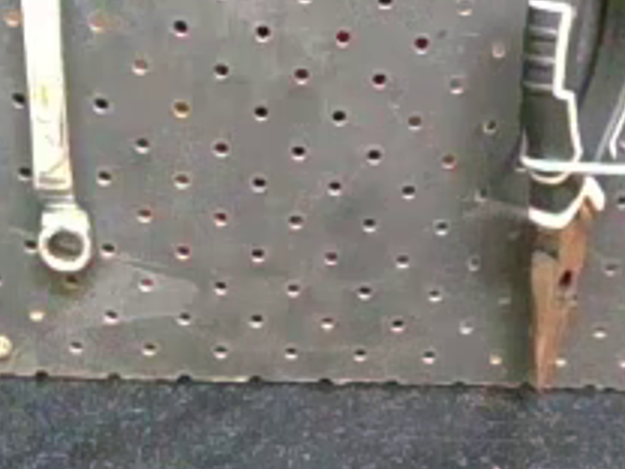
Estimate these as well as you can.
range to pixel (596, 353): 14 in.
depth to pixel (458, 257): 14 in.
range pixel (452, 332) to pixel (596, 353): 2 in.
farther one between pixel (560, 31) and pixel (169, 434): Pixel (169, 434).
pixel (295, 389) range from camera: 14 in.
